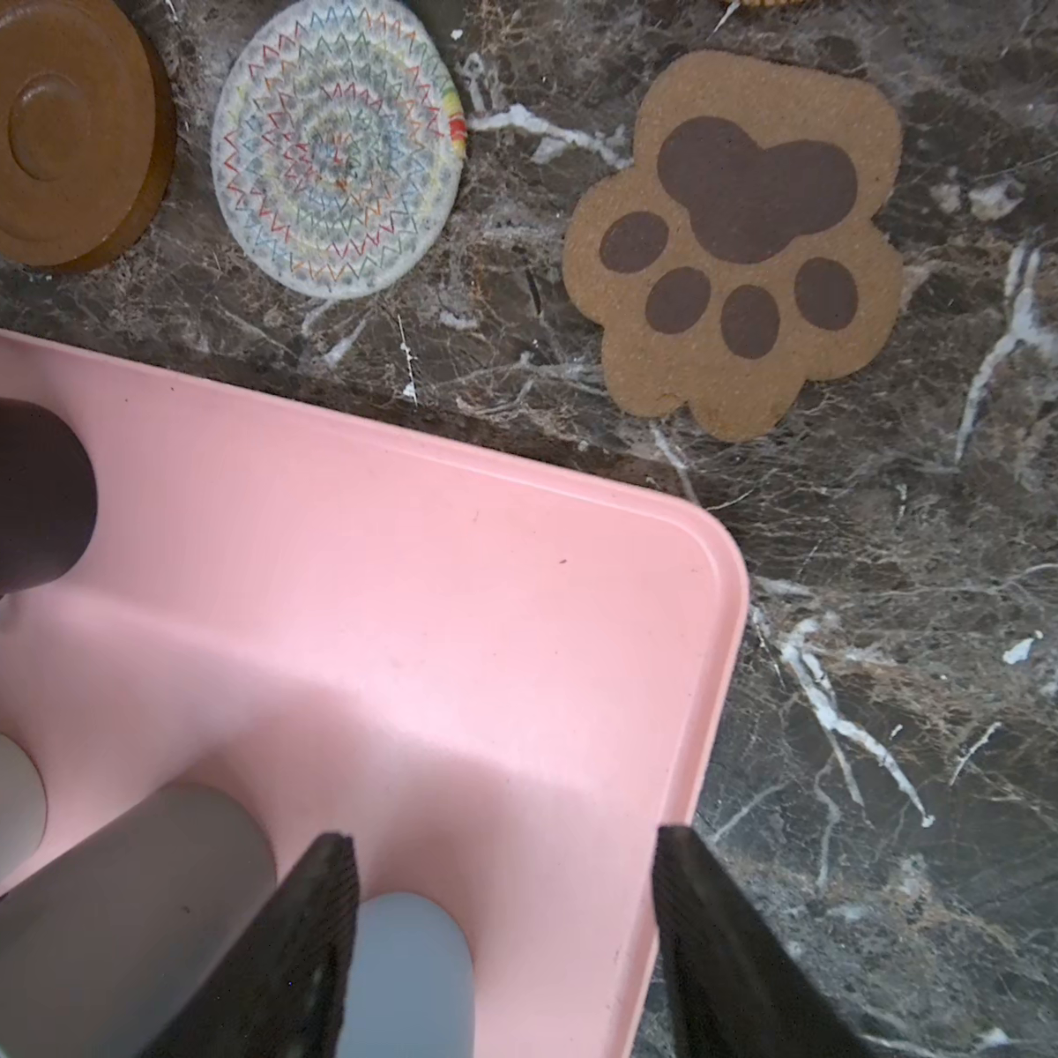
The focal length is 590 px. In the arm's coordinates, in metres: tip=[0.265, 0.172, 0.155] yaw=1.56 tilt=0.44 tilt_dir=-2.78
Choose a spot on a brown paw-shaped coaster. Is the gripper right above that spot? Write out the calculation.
Brown paw-shaped coaster: pixel (733, 270)
Spot straight below the gripper: (569, 642)
Error right in the image ~ 0.058 m
Error up in the image ~ 0.130 m
Image right, in the arm's axes = (cos(yaw), sin(yaw)) = (cos(1.56), sin(1.56)) = (0.011, 1.000)
Image up, in the arm's axes = (-sin(yaw), cos(yaw)) = (-1.000, 0.011)
Move = error right * image right + error up * image up = 0.058 * (0.011, 1.000) + 0.130 * (-1.000, 0.011) = (-0.129, 0.059) m
Goal = tip + move = (0.265, 0.172) + (-0.129, 0.059) = (0.136, 0.231) m
Length of the move = sqrt((-0.129)**2 + 0.059**2) = 0.142 m
Lined up (within 0.02 m)? 0.142 >= 0.02, so no
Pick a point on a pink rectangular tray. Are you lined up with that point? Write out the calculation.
Pink rectangular tray: pixel (392, 629)
Spot straight below the gripper: (569, 642)
Error right in the image ~ -0.074 m
Error up in the image ~ 0.001 m
Image right, in the arm's axes = (cos(yaw), sin(yaw)) = (cos(1.56), sin(1.56)) = (0.011, 1.000)
Image up, in the arm's axes = (-sin(yaw), cos(yaw)) = (-1.000, 0.011)
Move = error right * image right + error up * image up = -0.074 * (0.011, 1.000) + 0.001 * (-1.000, 0.011) = (-0.002, -0.074) m
Goal = tip + move = (0.265, 0.172) + (-0.002, -0.074) = (0.263, 0.098) m
Length of the move = sqrt((-0.002)**2 + (-0.074)**2) = 0.074 m
Lined up (within 0.02 m)? 0.074 >= 0.02, so no
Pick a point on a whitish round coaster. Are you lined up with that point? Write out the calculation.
Whitish round coaster: pixel (339, 119)
Spot straight below the gripper: (569, 642)
Error right in the image ~ -0.091 m
Error up in the image ~ 0.190 m
Image right, in the arm's axes = (cos(yaw), sin(yaw)) = (cos(1.56), sin(1.56)) = (0.011, 1.000)
Image up, in the arm's axes = (-sin(yaw), cos(yaw)) = (-1.000, 0.011)
Move = error right * image right + error up * image up = -0.091 * (0.011, 1.000) + 0.190 * (-1.000, 0.011) = (-0.191, -0.089) m
Goal = tip + move = (0.265, 0.172) + (-0.191, -0.089) = (0.074, 0.083) m
Length of the move = sqrt((-0.191)**2 + (-0.089)**2) = 0.211 m
Lined up (within 0.02 m)? 0.211 >= 0.02, so no
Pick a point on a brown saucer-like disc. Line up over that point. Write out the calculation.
Brown saucer-like disc: pixel (57, 130)
Spot straight below the gripper: (569, 642)
Error right in the image ~ -0.218 m
Error up in the image ~ 0.198 m
Image right, in the arm's axes = (cos(yaw), sin(yaw)) = (cos(1.56), sin(1.56)) = (0.011, 1.000)
Image up, in the arm's axes = (-sin(yaw), cos(yaw)) = (-1.000, 0.011)
Move = error right * image right + error up * image up = -0.218 * (0.011, 1.000) + 0.198 * (-1.000, 0.011) = (-0.200, -0.216) m
Goal = tip + move = (0.265, 0.172) + (-0.200, -0.216) = (0.065, -0.044) m
Length of the move = sqrt((-0.200)**2 + (-0.216)**2) = 0.294 m
Already lined up (within 0.02 m)? 0.294 >= 0.02, so no
